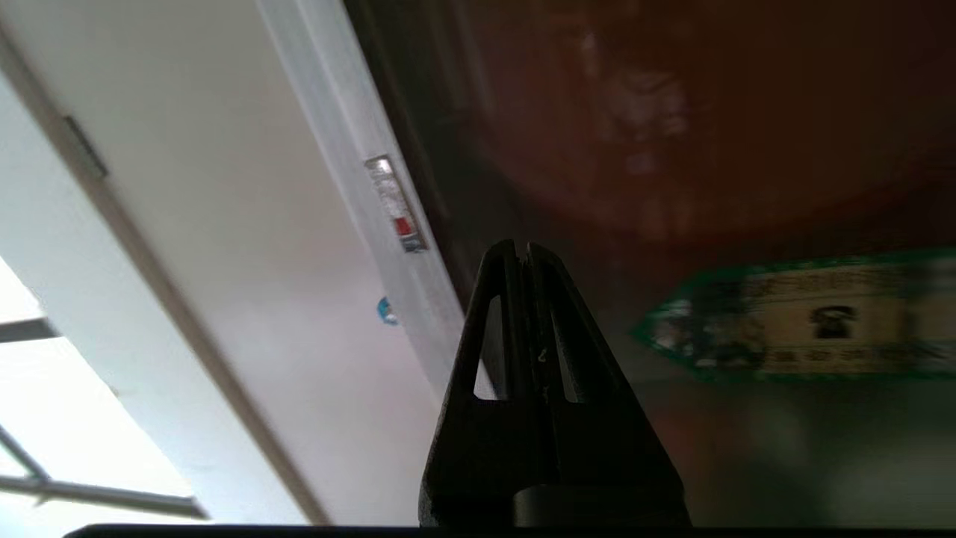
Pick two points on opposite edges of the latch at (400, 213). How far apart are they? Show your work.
Real size ~ 8.6 cm
Opposite edges: (374, 157), (418, 251)
Size in the image = sqrt((418 - 374)**2 + (251 - 157)**2) = 104 px
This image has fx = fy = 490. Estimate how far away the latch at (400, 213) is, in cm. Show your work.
Depth = focal length * real size / size in the image = 490 * 8.6 / 104 = 40.5 cm
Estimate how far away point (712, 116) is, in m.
0.322
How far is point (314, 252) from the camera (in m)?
0.777
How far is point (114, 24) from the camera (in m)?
0.694
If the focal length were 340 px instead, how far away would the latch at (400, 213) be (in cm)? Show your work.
Depth = focal length * real size / size in the image = 340 * 8.6 / 104 = 28.1 cm
